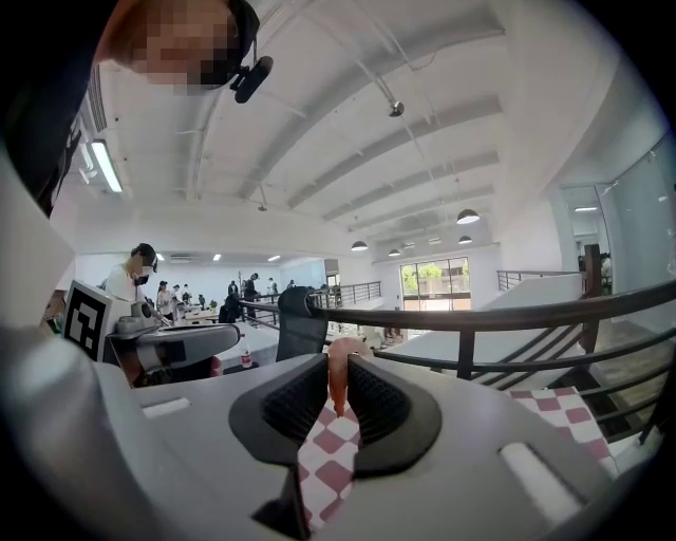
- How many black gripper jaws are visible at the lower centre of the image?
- Two jaws
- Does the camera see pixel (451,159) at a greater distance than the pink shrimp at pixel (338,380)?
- yes
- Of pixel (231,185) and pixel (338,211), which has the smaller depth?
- pixel (231,185)
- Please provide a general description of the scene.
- A gripper is holding a curled, orange-pink object resembling a shrimp above a pale surface, with a checkered pattern visible below it. Behind it is a large, bright interior with a white ceiling, hanging lamps and a dark railing. Several people are present in the background on the left, and part of a person with a blurred face appears at the upper left.
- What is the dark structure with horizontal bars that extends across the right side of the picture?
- It is a railing.
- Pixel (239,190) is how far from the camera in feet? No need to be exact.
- roughly 10 feet
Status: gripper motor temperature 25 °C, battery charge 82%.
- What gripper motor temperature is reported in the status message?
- 25 °C
